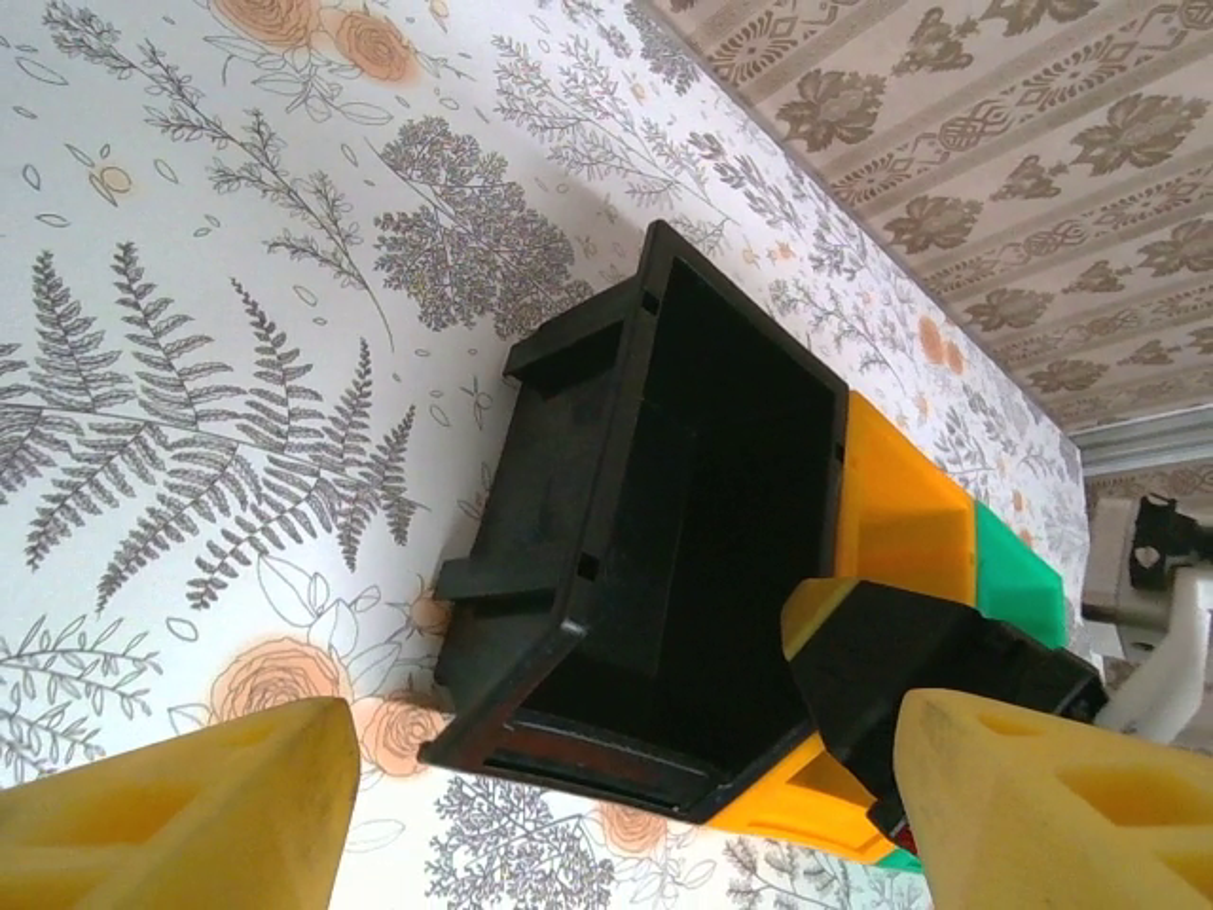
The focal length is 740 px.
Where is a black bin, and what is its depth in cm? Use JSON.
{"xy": [664, 552], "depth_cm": 31.6}
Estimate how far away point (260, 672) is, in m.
0.211
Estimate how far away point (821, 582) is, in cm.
24.9
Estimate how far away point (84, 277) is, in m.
0.201
